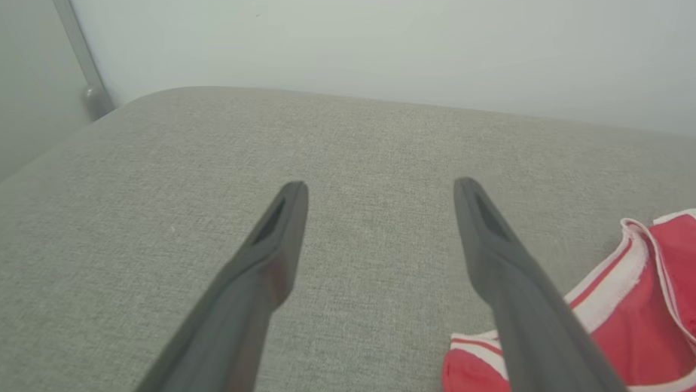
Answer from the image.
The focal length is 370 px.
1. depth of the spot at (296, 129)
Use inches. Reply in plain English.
Looking through the camera, the spot at (296, 129) is about 15.1 inches away.
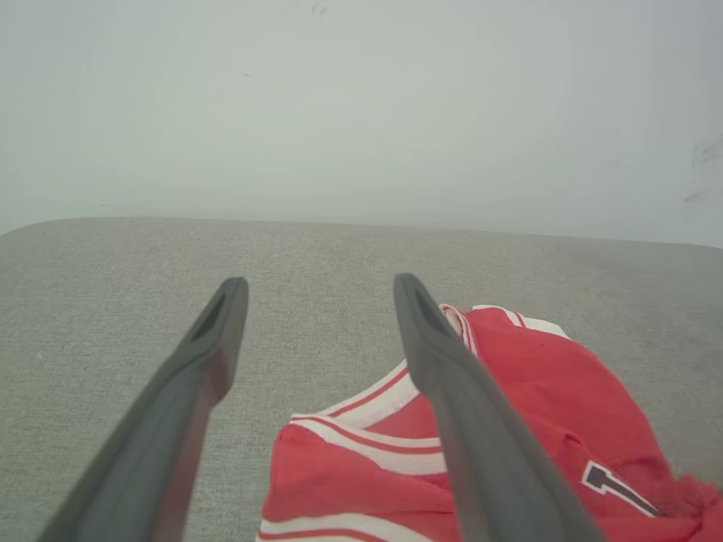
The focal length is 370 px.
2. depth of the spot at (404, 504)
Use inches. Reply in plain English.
Looking through the camera, the spot at (404, 504) is about 7.2 inches away.
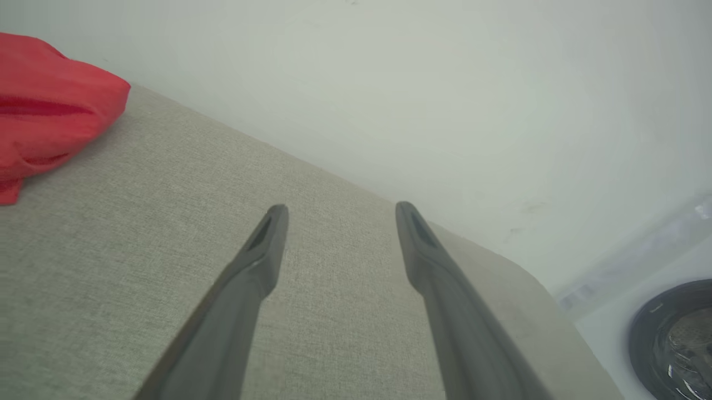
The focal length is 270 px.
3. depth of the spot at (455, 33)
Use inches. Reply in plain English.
Looking through the camera, the spot at (455, 33) is about 21.2 inches away.
